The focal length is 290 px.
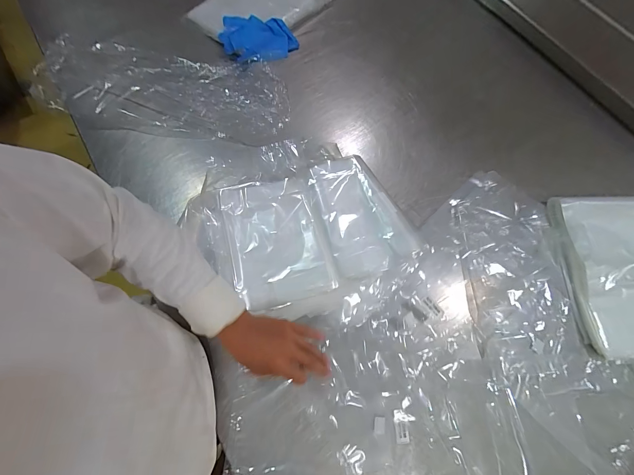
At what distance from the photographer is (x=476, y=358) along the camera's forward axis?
475mm

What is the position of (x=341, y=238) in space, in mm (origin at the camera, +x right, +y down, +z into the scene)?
(43, 1, 511)

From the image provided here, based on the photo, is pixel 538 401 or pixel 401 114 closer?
pixel 538 401

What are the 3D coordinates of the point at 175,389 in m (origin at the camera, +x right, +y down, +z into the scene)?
(-0.165, 0.179, 0.340)

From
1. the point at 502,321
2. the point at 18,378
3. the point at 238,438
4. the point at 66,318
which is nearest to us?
the point at 18,378

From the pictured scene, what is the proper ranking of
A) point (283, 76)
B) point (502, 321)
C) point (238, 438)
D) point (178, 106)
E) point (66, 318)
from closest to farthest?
point (66, 318), point (238, 438), point (502, 321), point (178, 106), point (283, 76)

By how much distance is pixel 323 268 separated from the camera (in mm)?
501

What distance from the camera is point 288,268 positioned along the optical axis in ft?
1.646

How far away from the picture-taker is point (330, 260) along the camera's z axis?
0.504 metres

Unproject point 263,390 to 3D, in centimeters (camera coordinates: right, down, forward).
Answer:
(-8.5, 24.3, 46.1)

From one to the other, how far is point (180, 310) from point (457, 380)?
43.9cm

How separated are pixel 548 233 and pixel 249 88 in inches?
27.35

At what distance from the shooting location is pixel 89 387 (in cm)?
22.7

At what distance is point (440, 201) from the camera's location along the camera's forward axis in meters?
0.583

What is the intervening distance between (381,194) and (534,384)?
1.318 feet

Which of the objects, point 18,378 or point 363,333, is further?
point 363,333

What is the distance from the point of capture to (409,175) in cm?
63.1

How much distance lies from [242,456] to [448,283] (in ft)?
1.389

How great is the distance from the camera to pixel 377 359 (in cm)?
47.5

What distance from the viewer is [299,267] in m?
0.503

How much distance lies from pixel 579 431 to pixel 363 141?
62.8 cm

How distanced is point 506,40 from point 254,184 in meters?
0.650

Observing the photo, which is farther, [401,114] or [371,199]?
[401,114]
